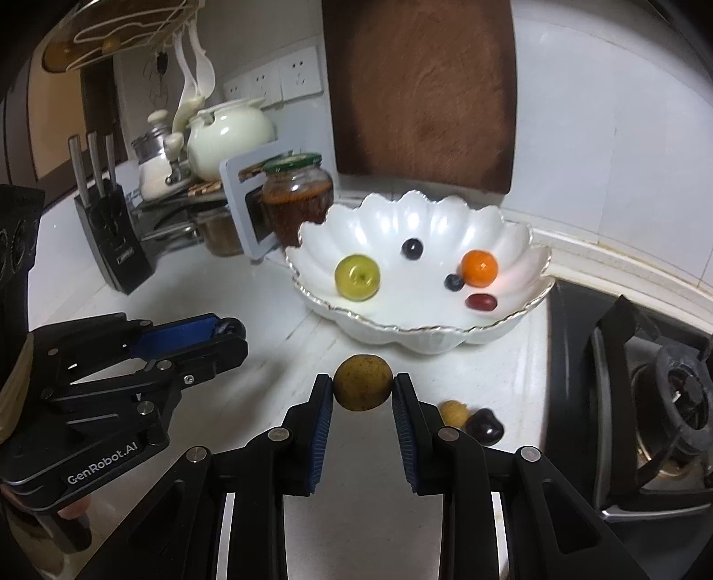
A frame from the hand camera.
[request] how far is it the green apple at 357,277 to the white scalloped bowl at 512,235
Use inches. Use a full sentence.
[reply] The real-world distance between the green apple at 357,277 and the white scalloped bowl at 512,235 is approximately 8.1 inches.
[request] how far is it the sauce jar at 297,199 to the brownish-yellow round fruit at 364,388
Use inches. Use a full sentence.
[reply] The real-world distance between the sauce jar at 297,199 and the brownish-yellow round fruit at 364,388 is approximately 11.3 inches.
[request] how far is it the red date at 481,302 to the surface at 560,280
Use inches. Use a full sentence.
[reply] The real-world distance between the red date at 481,302 and the surface at 560,280 is approximately 5.9 inches.
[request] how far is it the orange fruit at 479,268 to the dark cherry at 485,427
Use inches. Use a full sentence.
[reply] The real-world distance between the orange fruit at 479,268 and the dark cherry at 485,427 is approximately 7.1 inches.
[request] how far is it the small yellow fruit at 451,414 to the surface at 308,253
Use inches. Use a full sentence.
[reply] The real-world distance between the small yellow fruit at 451,414 and the surface at 308,253 is approximately 8.9 inches.
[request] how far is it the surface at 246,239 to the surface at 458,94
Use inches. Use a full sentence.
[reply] The real-world distance between the surface at 246,239 and the surface at 458,94 is approximately 13.7 inches.
